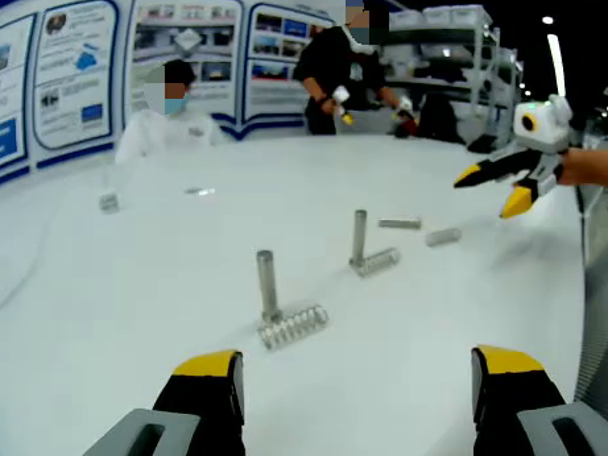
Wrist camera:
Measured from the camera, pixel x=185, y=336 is 0.190 m away.
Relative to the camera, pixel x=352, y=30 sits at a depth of 1.258 m.
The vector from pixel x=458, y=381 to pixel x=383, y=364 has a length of 0.054 m.
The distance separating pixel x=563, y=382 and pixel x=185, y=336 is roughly 0.290 m.
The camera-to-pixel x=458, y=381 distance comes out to 0.144 m.
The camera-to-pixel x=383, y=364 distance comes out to 0.168 m.
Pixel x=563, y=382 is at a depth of 0.113 m.
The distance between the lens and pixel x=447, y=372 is 0.154 m.
